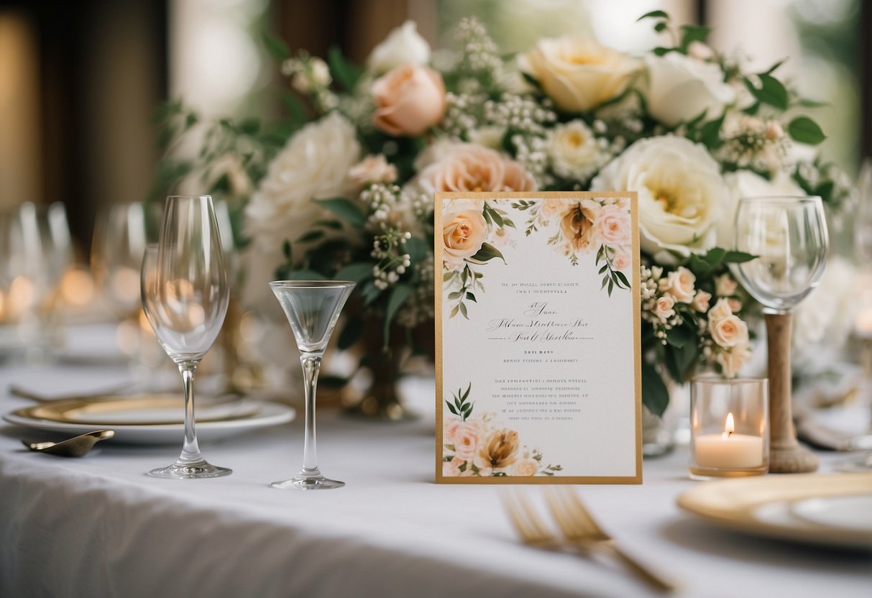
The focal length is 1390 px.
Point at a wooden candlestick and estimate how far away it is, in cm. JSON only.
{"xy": [781, 402], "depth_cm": 98.2}
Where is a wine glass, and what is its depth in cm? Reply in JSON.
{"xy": [185, 307], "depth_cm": 93.2}
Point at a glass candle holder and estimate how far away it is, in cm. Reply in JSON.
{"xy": [729, 427], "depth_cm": 93.1}
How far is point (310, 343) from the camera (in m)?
0.896
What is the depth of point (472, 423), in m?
0.917
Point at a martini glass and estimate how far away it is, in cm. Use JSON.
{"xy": [311, 345], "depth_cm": 89.6}
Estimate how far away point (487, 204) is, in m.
0.937
